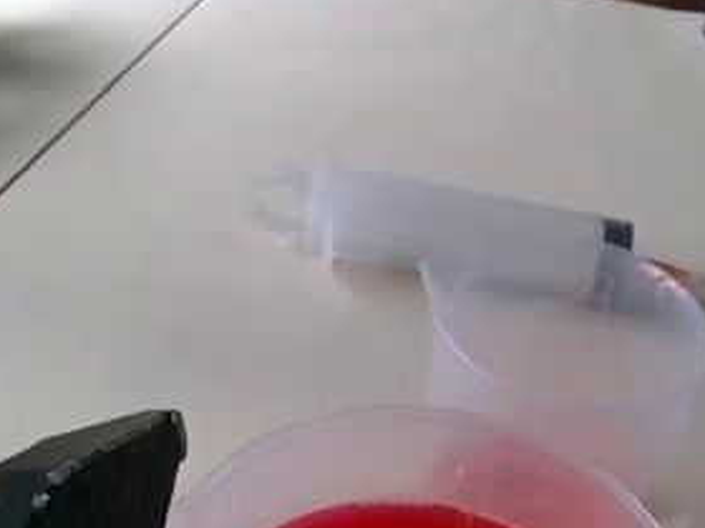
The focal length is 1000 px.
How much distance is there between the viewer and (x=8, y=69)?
52.0cm

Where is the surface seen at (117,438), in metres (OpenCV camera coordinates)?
(-0.020, 0.015, 0.085)

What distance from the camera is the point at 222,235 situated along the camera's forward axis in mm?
415

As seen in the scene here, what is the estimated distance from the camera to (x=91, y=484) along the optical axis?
7.9cm

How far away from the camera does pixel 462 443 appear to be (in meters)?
0.19

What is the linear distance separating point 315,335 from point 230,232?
0.245ft

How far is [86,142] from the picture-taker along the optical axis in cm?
47.1

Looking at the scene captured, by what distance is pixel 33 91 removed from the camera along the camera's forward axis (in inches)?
19.83

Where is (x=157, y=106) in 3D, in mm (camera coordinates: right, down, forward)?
(-95, -76, 506)

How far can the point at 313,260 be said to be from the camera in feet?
1.33

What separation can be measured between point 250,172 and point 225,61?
121 mm

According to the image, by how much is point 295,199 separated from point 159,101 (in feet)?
0.36

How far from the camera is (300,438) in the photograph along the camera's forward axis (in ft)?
0.60

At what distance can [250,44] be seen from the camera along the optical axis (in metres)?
0.58

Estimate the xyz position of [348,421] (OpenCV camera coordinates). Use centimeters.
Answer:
(-0.1, 3.0, 18.6)
